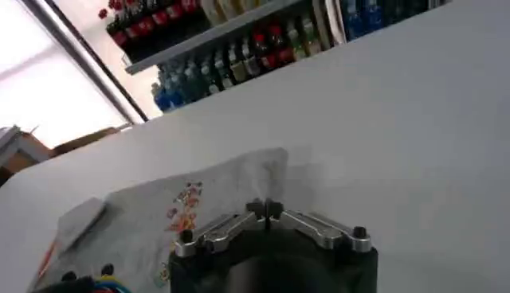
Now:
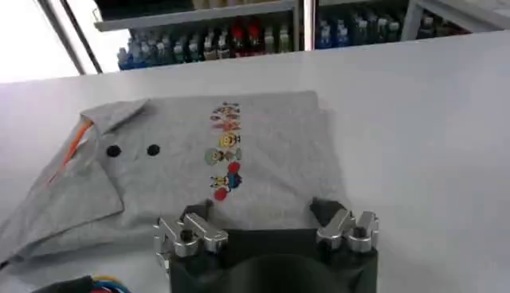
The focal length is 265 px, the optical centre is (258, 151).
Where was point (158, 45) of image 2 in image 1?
[186, 71]
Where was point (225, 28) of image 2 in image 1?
[246, 35]
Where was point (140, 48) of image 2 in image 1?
[170, 79]
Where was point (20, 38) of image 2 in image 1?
[70, 99]
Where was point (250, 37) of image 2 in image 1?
[273, 37]
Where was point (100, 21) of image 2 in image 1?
[129, 65]
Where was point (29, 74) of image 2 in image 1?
[83, 128]
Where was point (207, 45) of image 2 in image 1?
[232, 58]
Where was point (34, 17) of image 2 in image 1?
[77, 78]
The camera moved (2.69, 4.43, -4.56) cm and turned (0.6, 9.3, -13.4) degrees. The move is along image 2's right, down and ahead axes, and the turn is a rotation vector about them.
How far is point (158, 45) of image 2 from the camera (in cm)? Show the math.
Match in image 1: (186, 71)
Lens distortion: small
With the camera's turn undone = (186, 71) rotated by (-0.6, -9.3, 13.4) degrees = (160, 49)
Disparity in y = 49 − 45 = 4 px, too small to triangulate
Depth ≈ 123.7 cm
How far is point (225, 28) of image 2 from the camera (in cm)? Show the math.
Match in image 1: (246, 35)
Lens distortion: small
With the camera's turn undone = (246, 35) rotated by (-0.6, -9.3, 13.4) degrees = (230, 32)
Disparity in x = 230 − 225 = 5 px, too small to triangulate
Depth ≈ 134.3 cm
